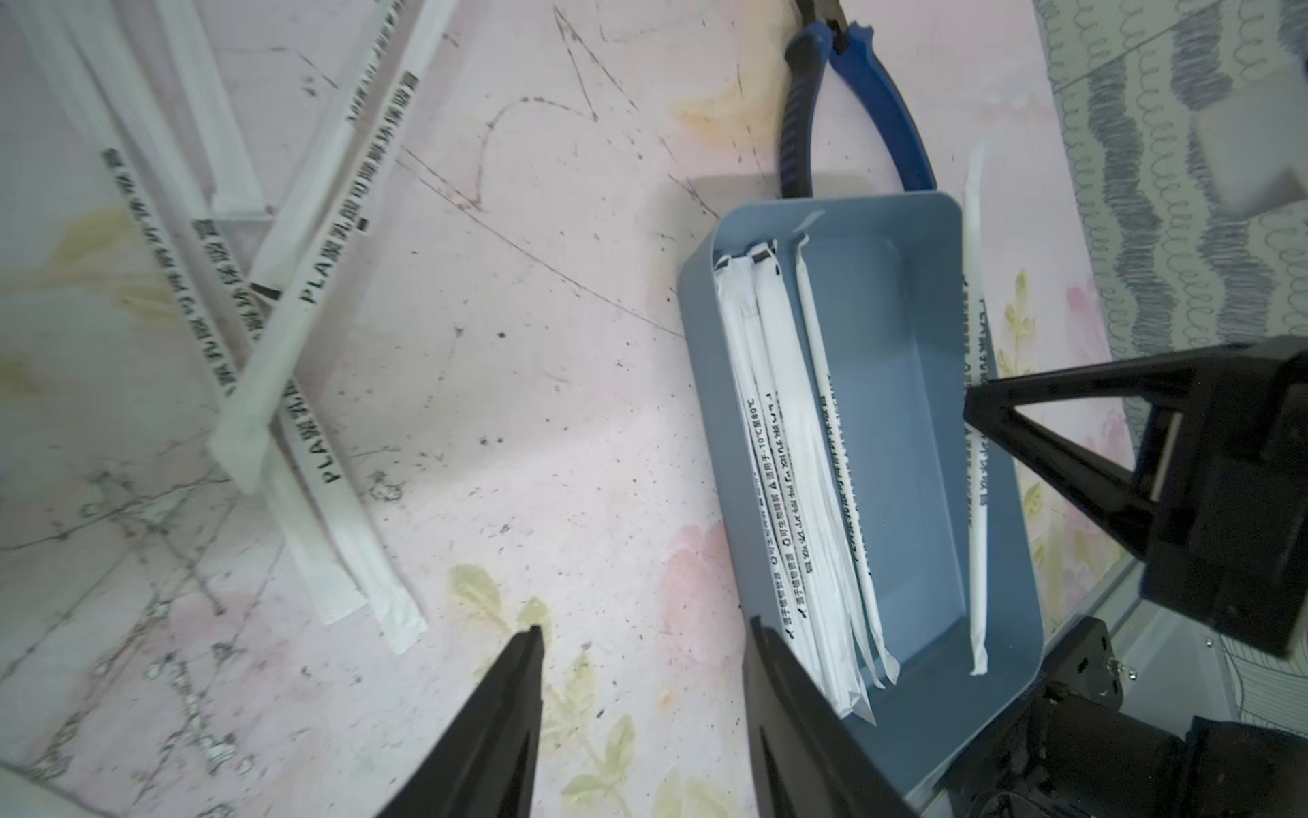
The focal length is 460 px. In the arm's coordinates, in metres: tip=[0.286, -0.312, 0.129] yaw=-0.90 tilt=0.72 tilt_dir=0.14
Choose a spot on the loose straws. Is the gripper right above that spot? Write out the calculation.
Loose straws: at (283, 367)
Spot straight below the gripper: (540, 562)
Error right in the picture ≈ -0.095 m
Error up in the picture ≈ 0.070 m
Picture right, in the arm's axes = (cos(yaw), sin(yaw)) = (cos(-0.90), sin(-0.90)) = (0.622, -0.783)
Picture up, in the arm's axes = (-sin(yaw), cos(yaw)) = (0.783, 0.622)
Move = error right * picture right + error up * picture up = -0.095 * (0.622, -0.783) + 0.070 * (0.783, 0.622) = (-0.004, 0.118) m
Target = tip + move = (0.286, -0.312) + (-0.004, 0.118) = (0.282, -0.194) m
Length of the move = sqrt((-0.004)^2 + 0.118^2) = 0.118 m
Lined up (within 0.02 m)? 0.118 >= 0.02, so no
